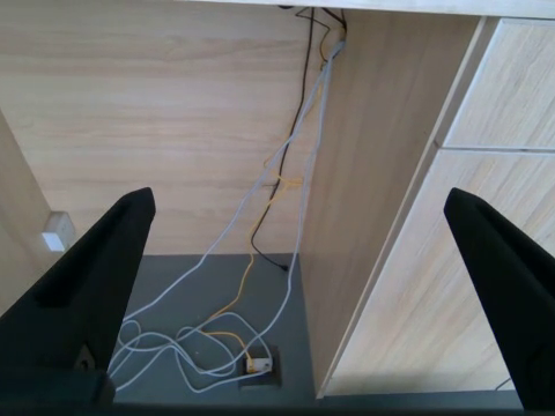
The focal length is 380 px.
1. So how far away from us is the point at (411, 380) in this picture? Use a full sentence.
From the lens, the point at (411, 380) is about 86.7 centimeters away.
2. Where along the depth axis is the point at (533, 160), counting from the camera? Use a full sentence.
Seen from the camera, the point at (533, 160) lies at a depth of 42.0 centimeters.
3. What's the camera depth reading for the point at (260, 349)? Use a full sentence.
Along the camera's viewing axis, the point at (260, 349) is 108.8 centimeters out.
4. Give the depth of the point at (254, 354) relative to the camera. Use a full sentence.
The point at (254, 354) is at a depth of 108.2 centimeters.
5. From where this photo was taken, how far away is the point at (533, 132)? Use a full sentence.
The z-distance from the camera to the point at (533, 132) is 39.4 centimeters.
6. depth of the point at (460, 118)
Use a full sentence.
The z-distance from the camera to the point at (460, 118) is 38.1 centimeters.
7. What's the camera's distance to the point at (171, 313)? Use a full sentence.
The distance from the camera to the point at (171, 313) is 114.7 centimeters.
